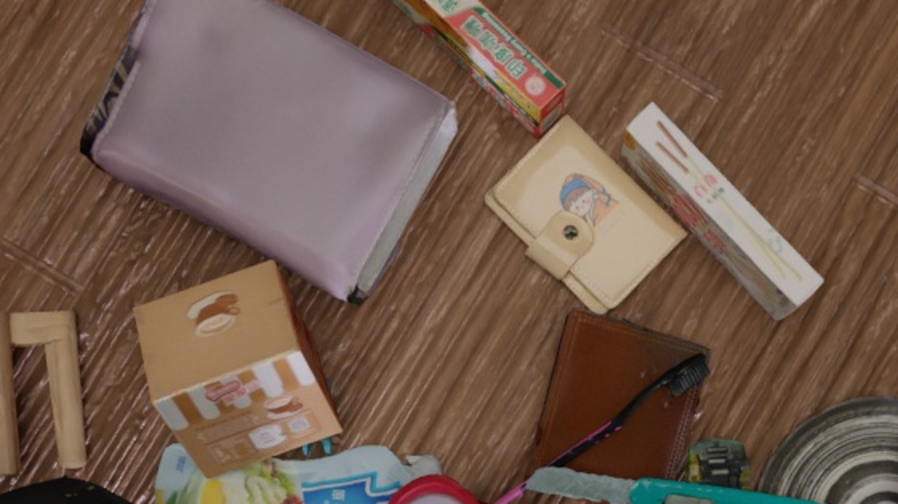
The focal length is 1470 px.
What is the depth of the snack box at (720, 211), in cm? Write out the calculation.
Edges: (628, 122), (804, 304)
Real size ≈ 16.3 cm
Apparent size = √((804 - 628)² + (304 - 122)²) = 253 px
Depth = focal length × real size / apparent size = 1470 × 16.3 / 253 = 94.7 cm
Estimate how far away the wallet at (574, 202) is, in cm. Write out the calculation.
Edges: (520, 159), (644, 279)
Real size ≈ 11.5 cm
Apparent size = √((644 - 520)² + (279 - 159)²) = 173 px
Depth = focal length × real size / apparent size = 1470 × 11.5 / 173 = 97.7 cm
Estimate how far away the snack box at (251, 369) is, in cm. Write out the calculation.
Edges: (201, 283), (263, 460)
Real size ≈ 11.7 cm
Apparent size = √((263 - 201)² + (460 - 283)²) = 188 px
Depth = focal length × real size / apparent size = 1470 × 11.7 / 188 = 91.5 cm
